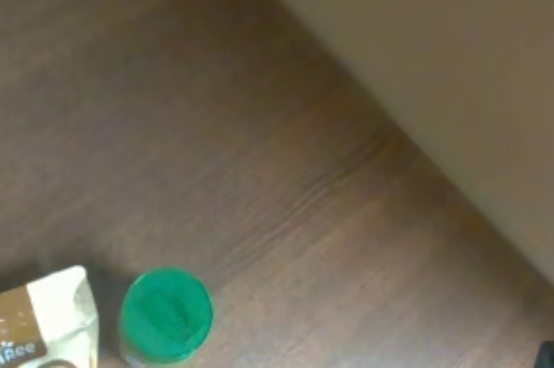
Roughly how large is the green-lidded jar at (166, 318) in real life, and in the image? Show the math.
Actual size ≈ 6.9 cm
Endpoints: (166, 268), (166, 367)
Apparent size = 367 - 268 = 99 px
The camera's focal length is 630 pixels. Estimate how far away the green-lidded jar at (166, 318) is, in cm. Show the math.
Distance = focal length × actual size / apparent size = 630 × 6.9 / 99 = 43.9 cm
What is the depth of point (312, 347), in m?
0.543
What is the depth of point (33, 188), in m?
0.558
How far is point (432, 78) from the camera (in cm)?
60.1
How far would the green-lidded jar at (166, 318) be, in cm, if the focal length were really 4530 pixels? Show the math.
Distance = focal length × actual size / apparent size = 4530 × 6.9 / 99 = 315.7 cm
